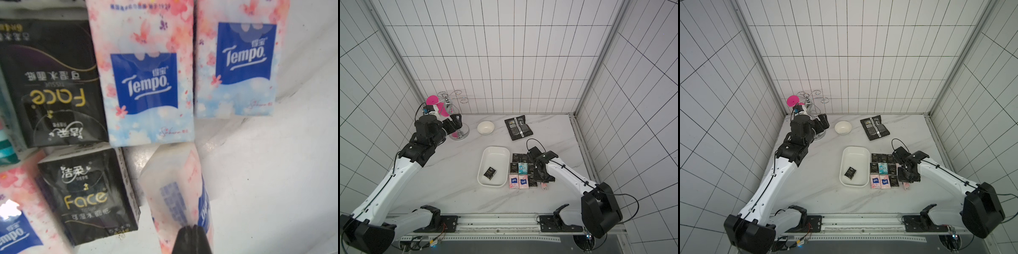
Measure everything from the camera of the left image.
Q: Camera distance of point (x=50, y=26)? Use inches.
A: Its depth is about 3.9 inches.
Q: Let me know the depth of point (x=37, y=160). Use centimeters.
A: 12.8 centimeters or so.
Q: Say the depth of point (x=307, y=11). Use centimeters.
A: Around 11.9 centimeters.
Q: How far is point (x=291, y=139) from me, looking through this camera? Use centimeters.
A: Roughly 14.5 centimeters from the viewpoint.
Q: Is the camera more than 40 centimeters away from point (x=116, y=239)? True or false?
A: false
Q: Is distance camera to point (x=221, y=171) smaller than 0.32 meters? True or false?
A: true
